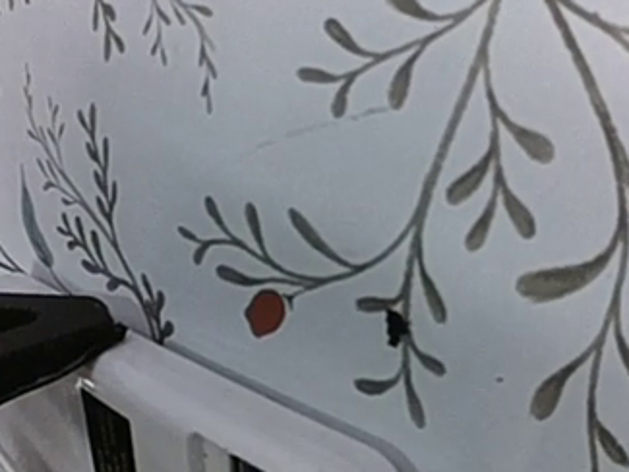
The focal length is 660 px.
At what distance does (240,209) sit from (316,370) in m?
0.029

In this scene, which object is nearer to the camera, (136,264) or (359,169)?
(359,169)

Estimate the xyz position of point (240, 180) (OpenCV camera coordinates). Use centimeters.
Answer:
(-1.2, -0.9, 10.8)

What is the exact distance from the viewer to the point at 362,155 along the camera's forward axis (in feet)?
0.295

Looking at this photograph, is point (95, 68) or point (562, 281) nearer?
point (562, 281)

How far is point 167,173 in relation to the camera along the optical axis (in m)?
0.121

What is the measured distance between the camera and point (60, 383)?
0.419 ft

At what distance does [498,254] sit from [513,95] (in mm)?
19

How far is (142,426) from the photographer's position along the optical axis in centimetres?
11.0

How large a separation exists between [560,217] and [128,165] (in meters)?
0.088

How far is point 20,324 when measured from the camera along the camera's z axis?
12.1cm

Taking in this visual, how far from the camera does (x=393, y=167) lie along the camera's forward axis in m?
0.087

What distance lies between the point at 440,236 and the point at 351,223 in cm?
1.5

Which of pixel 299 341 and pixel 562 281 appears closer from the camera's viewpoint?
pixel 562 281

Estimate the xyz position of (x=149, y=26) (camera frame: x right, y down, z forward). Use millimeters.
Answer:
(-31, -40, 119)

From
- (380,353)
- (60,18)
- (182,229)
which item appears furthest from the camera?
(60,18)

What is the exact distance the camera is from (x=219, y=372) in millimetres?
121

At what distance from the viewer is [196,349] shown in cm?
12.4

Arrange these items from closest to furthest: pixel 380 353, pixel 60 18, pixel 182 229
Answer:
pixel 380 353
pixel 182 229
pixel 60 18

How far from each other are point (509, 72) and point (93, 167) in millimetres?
97

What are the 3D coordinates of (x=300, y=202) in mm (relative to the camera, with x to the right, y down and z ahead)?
(-2, -5, 99)

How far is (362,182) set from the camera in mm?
91

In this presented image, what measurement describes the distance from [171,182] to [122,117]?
0.066ft
